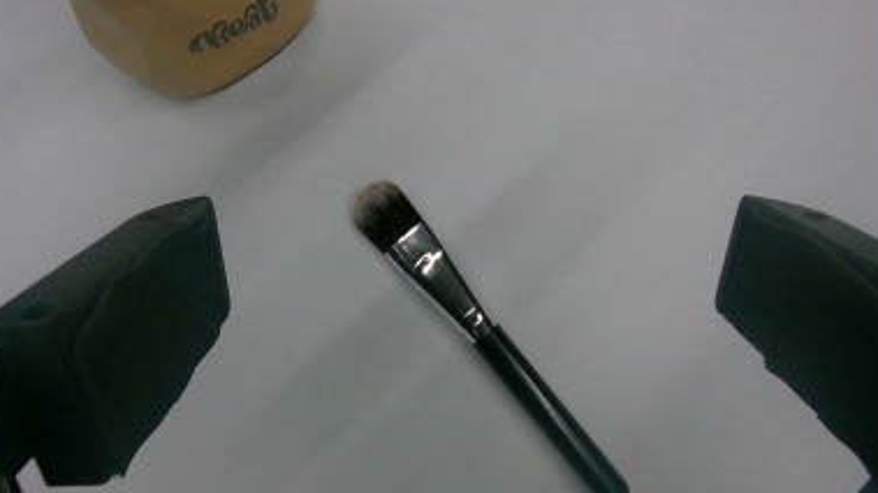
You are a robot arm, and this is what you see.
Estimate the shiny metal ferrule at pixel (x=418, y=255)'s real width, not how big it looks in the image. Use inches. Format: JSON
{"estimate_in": 0.5}

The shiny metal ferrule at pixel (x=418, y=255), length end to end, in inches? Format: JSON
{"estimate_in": 1.8}

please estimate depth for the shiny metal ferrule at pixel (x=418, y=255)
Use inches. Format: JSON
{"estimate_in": 7.4}

